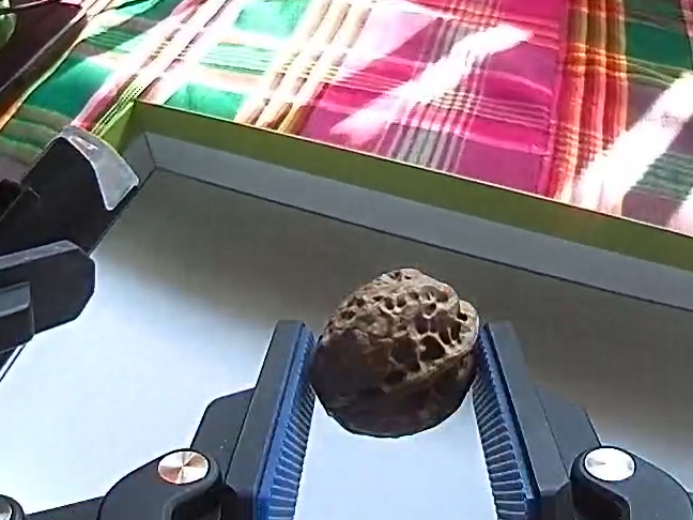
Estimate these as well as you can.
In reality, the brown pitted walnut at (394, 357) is 1.0 inches wide.
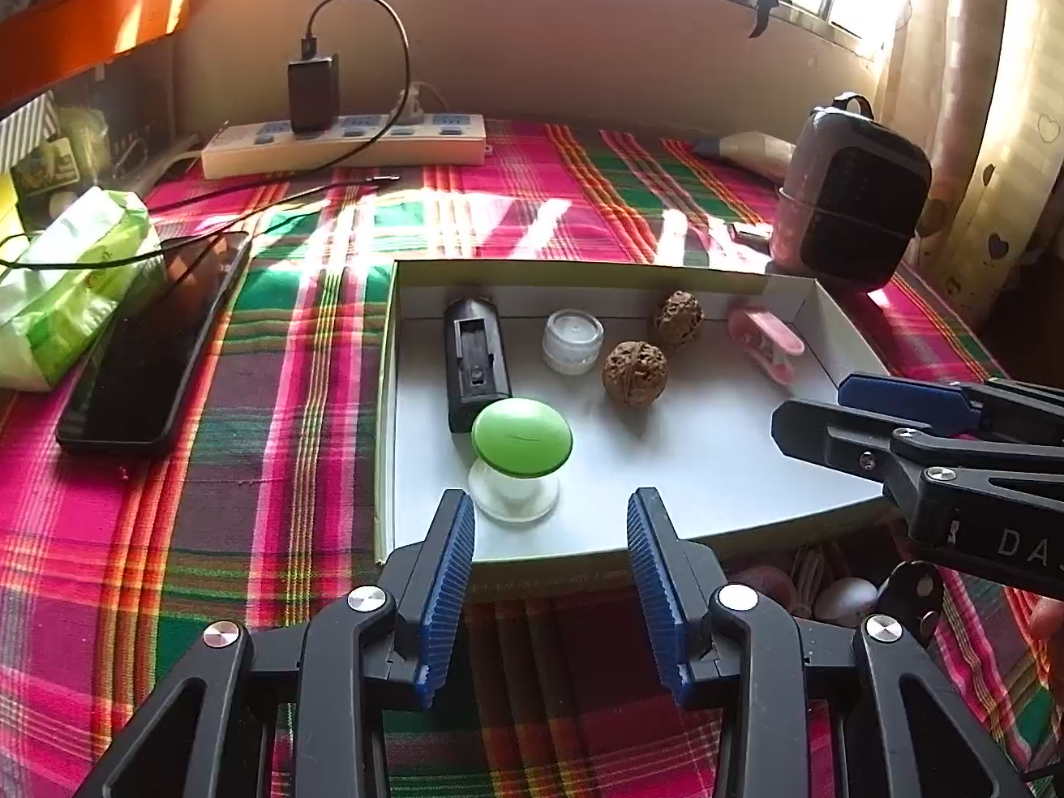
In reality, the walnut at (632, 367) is 1.1 inches wide.
